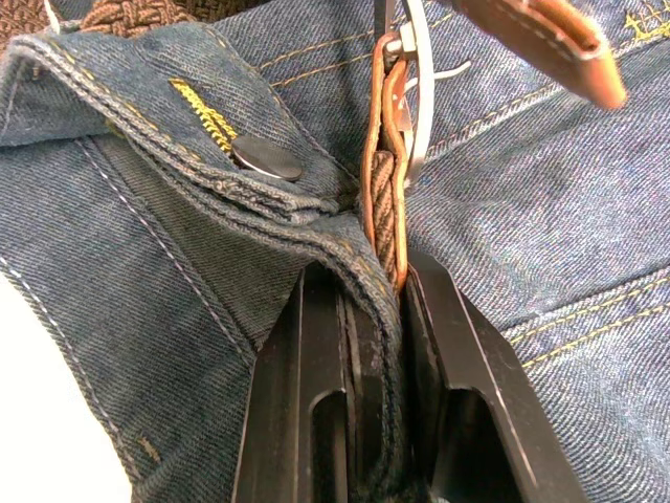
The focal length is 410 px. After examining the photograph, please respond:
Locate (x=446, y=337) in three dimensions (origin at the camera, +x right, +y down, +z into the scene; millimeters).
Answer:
(16, 14, 62)

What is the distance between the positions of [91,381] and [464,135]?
0.105 metres

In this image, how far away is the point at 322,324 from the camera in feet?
0.208

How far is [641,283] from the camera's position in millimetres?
95

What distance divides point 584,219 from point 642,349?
3.1 centimetres

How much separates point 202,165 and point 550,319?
0.261 feet

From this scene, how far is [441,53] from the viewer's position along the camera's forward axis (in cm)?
11.1

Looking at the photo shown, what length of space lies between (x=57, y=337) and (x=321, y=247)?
64 mm

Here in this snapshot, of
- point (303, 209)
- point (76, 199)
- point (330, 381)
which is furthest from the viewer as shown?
point (76, 199)

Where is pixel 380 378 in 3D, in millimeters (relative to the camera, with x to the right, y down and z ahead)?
(7, 20, 62)

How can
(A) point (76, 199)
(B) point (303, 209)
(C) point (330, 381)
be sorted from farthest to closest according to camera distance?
(A) point (76, 199), (B) point (303, 209), (C) point (330, 381)

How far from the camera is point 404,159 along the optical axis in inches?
3.06

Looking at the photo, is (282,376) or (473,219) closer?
(282,376)

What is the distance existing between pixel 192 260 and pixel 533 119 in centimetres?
9.6

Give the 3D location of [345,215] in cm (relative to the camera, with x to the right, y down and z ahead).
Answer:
(0.2, -0.6, 8.2)

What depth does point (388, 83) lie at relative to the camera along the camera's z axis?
0.264ft

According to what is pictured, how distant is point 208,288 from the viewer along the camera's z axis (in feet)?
0.312

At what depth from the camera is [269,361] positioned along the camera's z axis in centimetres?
6.1

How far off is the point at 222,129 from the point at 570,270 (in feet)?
0.281

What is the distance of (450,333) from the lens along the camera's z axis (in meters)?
0.063

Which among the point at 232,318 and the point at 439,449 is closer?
the point at 439,449

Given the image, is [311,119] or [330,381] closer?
[330,381]

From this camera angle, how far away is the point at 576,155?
0.334 ft
